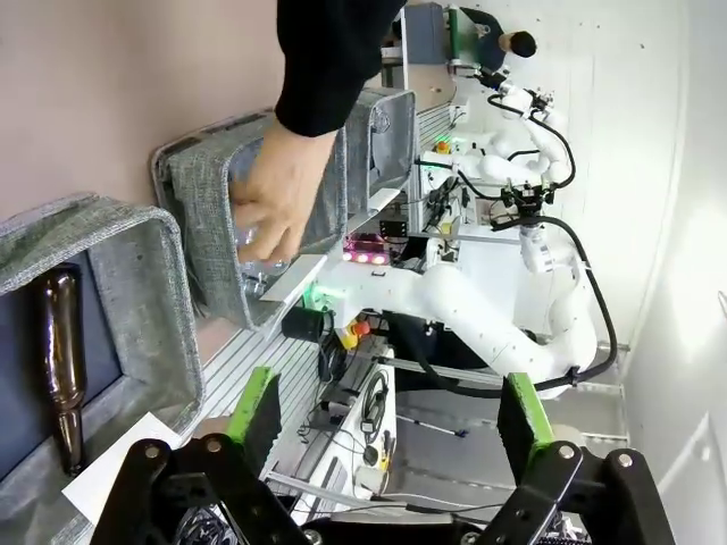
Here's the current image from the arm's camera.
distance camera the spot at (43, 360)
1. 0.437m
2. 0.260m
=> 2
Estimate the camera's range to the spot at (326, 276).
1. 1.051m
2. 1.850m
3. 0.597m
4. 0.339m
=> 1
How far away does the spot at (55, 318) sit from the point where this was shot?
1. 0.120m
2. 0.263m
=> 2
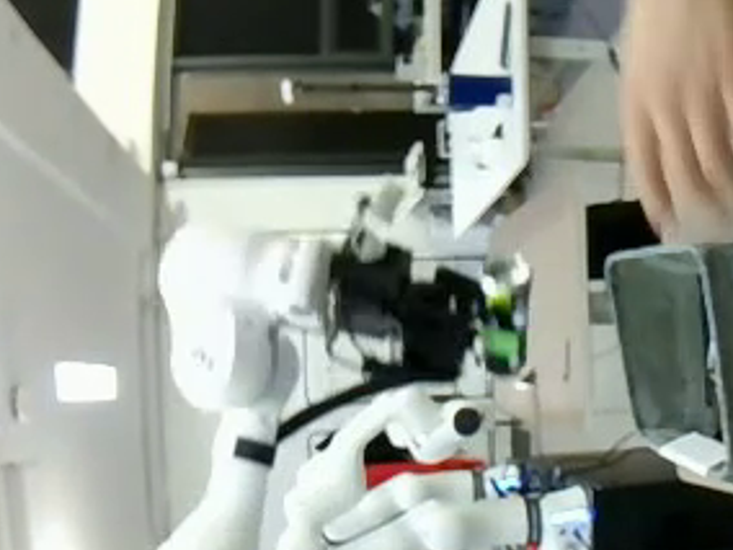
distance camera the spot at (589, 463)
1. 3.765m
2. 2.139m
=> 2
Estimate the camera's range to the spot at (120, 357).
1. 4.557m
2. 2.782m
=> 1
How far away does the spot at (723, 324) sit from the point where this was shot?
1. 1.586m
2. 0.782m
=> 2
